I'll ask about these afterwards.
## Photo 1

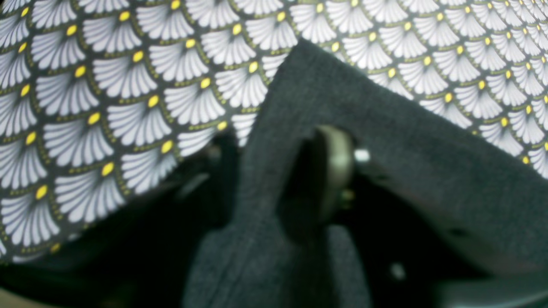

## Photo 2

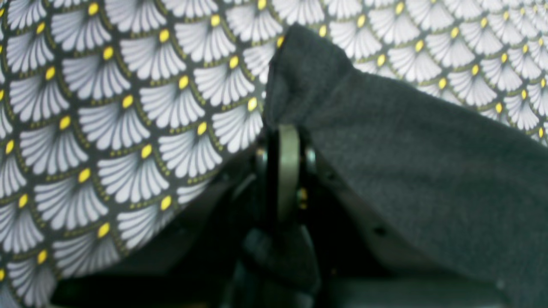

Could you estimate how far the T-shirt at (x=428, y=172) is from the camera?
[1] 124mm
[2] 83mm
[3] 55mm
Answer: [1] 124mm
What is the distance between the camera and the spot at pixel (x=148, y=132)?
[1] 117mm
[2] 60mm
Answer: [1] 117mm
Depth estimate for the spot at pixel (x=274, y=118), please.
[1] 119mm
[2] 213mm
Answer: [1] 119mm
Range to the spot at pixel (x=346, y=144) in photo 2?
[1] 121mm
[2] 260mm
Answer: [1] 121mm
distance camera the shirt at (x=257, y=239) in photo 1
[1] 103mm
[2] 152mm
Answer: [1] 103mm
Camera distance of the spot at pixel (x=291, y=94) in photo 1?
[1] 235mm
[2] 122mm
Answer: [2] 122mm
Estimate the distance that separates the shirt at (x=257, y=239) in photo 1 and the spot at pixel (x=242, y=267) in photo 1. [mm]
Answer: 13mm
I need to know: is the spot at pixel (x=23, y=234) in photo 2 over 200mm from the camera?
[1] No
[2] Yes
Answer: [1] No
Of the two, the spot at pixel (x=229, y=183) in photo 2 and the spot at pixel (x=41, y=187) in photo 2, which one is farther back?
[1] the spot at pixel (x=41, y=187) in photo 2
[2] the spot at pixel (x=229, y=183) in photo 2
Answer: [1] the spot at pixel (x=41, y=187) in photo 2
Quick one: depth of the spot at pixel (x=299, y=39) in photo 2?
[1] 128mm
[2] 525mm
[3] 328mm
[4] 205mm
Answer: [1] 128mm
